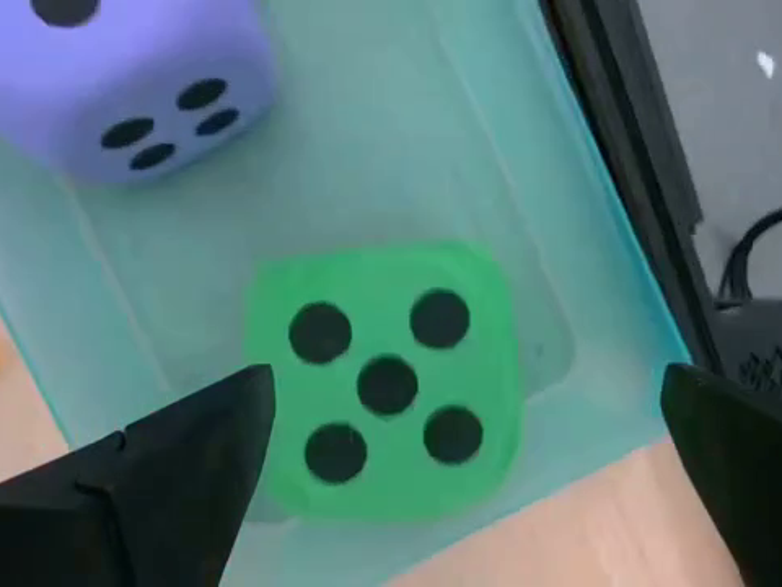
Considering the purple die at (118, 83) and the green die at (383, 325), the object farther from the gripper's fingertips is the purple die.
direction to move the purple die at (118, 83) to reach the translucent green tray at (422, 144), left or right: right
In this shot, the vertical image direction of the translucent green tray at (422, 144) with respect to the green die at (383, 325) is up.
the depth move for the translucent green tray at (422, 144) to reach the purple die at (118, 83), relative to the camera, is closer
